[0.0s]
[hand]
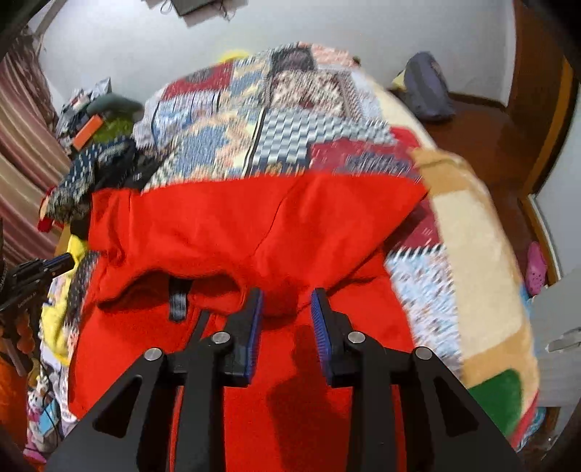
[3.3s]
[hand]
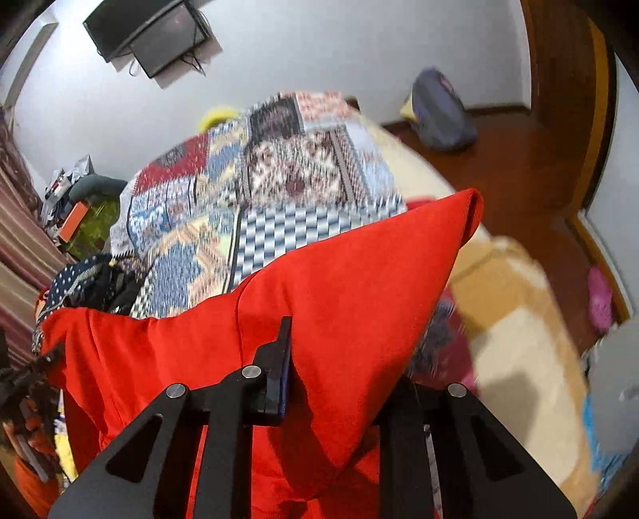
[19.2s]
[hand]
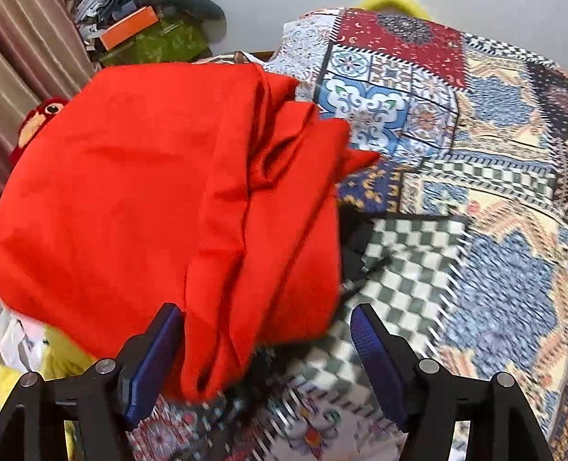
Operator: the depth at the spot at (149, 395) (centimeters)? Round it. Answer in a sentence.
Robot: The camera is 7 cm from the spot at (149, 395).
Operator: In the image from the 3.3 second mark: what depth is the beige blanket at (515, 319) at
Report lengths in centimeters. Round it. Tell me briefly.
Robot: Somewhere near 16 cm.
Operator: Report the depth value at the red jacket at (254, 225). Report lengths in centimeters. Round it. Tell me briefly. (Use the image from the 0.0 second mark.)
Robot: Somewhere near 24 cm.
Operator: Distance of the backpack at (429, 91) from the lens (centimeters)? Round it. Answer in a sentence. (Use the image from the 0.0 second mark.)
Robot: The backpack at (429, 91) sits about 88 cm away.
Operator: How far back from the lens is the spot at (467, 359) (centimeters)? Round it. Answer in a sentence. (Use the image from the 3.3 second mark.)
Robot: It's 16 cm away.
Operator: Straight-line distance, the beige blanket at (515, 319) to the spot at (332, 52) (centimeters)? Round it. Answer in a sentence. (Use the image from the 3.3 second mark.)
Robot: It's about 137 cm.
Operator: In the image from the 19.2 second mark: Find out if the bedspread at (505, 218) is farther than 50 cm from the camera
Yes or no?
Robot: no
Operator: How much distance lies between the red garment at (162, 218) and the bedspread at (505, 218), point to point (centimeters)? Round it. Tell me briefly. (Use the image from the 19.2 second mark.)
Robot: roughly 29 cm
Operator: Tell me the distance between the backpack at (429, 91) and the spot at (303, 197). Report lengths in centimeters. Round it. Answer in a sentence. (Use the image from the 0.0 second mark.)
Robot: I get 132 cm.
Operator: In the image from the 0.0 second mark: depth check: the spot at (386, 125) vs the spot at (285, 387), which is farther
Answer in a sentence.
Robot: I think the spot at (386, 125).
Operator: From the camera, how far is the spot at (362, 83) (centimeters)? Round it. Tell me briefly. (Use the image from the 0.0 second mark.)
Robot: Somewhere near 43 cm.
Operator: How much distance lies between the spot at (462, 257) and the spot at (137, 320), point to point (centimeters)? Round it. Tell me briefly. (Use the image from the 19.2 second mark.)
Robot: Around 25 cm, point to point.
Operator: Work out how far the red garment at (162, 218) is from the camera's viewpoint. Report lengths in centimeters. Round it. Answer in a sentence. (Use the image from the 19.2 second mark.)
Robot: The camera is 14 cm from the red garment at (162, 218).
